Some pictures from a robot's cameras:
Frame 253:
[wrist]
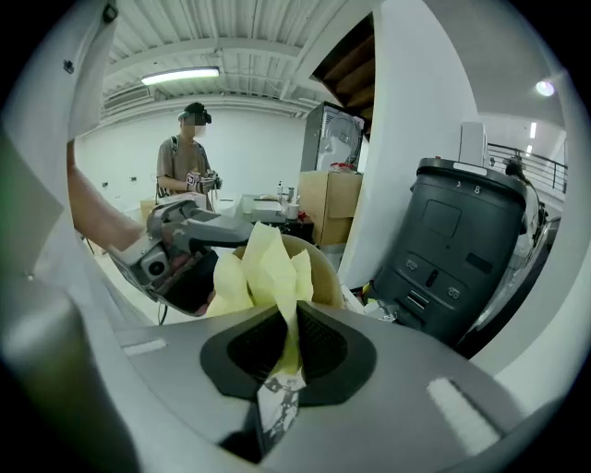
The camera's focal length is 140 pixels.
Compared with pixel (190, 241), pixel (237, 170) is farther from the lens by 252 centimeters.
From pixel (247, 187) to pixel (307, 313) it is 313 centimeters.
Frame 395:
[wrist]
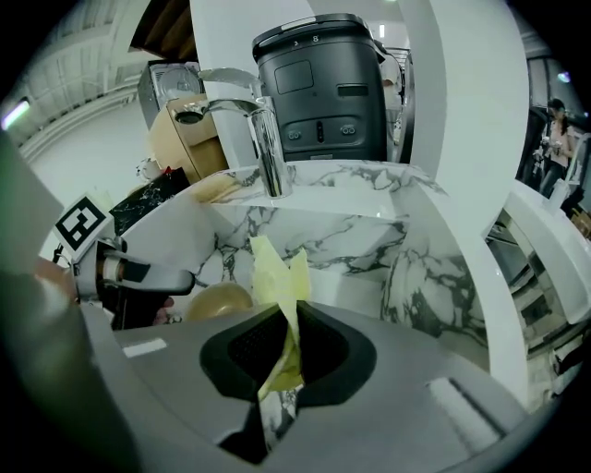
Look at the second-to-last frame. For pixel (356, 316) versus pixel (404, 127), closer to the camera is pixel (356, 316).
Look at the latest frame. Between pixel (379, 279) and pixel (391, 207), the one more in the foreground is pixel (391, 207).
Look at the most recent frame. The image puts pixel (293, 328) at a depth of 9 centimeters.
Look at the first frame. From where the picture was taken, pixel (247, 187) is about 285 centimeters away.
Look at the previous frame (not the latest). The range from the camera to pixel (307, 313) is 9 centimeters.
